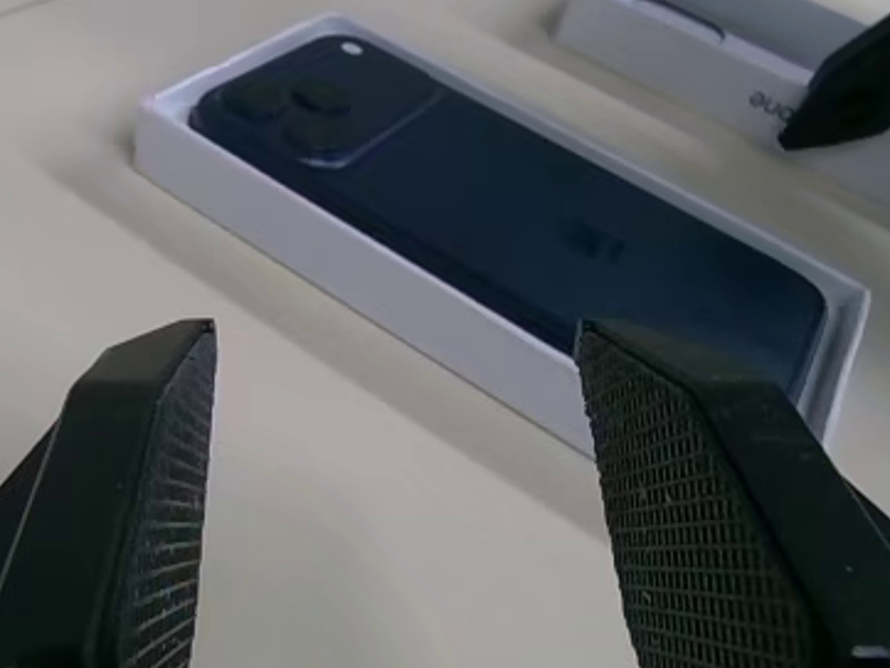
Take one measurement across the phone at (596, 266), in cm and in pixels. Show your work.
Physical size ~ 15.8 cm
Edges: (240, 76), (805, 378)
Size in the image = sqrt((805 - 240)**2 + (378 - 76)**2) = 641 px
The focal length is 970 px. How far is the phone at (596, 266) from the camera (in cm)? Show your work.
Depth = focal length * physical size / size in the image = 970 * 15.8 / 641 = 23.9 cm
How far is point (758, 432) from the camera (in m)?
0.071
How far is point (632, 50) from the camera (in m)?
0.374
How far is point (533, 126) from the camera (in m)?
0.286
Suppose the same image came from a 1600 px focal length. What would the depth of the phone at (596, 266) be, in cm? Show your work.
Depth = focal length * physical size / size in the image = 1600 * 15.8 / 641 = 39.4 cm
